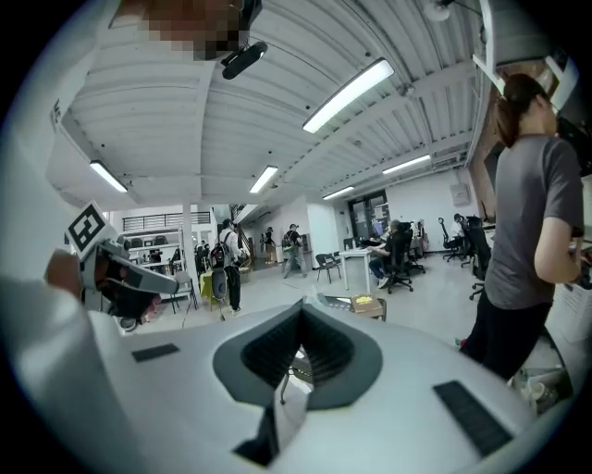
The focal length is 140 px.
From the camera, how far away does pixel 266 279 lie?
4.500 metres

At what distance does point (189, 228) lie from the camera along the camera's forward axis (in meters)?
3.444

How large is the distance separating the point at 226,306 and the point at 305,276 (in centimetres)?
240.0

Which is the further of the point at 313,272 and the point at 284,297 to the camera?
the point at 313,272

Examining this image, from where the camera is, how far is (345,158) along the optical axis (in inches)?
121.67

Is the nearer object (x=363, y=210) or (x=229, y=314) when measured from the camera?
(x=229, y=314)

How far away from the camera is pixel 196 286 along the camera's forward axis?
3306 mm

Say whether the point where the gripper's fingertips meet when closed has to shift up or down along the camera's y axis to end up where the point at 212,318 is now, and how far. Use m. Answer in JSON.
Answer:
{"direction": "down", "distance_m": 1.375}

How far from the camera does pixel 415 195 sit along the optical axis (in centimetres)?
376.1

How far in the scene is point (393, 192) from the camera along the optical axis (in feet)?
14.070

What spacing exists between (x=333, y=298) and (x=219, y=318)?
211.6 cm

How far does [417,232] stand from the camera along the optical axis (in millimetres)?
2581

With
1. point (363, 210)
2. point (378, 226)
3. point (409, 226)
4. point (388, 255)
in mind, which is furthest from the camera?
point (363, 210)

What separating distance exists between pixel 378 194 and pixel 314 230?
2776 mm

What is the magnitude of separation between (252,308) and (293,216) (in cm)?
368.7

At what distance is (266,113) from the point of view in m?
1.556

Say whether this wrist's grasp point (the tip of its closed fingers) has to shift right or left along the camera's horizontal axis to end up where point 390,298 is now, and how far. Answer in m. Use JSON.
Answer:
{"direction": "right", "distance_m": 1.450}

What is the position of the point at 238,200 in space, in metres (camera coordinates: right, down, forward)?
(-2.086, -1.213, 4.391)

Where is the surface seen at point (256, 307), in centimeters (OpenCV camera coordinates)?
(-82.5, 135.7, 241.9)

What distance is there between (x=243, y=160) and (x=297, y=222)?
3.021m

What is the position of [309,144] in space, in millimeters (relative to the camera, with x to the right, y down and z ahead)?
(180, -1786, 2432)

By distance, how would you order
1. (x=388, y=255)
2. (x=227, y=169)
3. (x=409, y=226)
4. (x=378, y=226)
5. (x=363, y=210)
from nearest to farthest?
(x=409, y=226) → (x=388, y=255) → (x=227, y=169) → (x=378, y=226) → (x=363, y=210)

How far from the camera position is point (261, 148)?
2.323 meters

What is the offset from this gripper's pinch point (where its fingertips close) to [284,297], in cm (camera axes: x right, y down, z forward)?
(-32.4, 123.9, 268.6)

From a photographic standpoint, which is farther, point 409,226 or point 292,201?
point 292,201

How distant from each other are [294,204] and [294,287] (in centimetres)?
312.3

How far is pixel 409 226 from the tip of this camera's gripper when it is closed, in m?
2.477
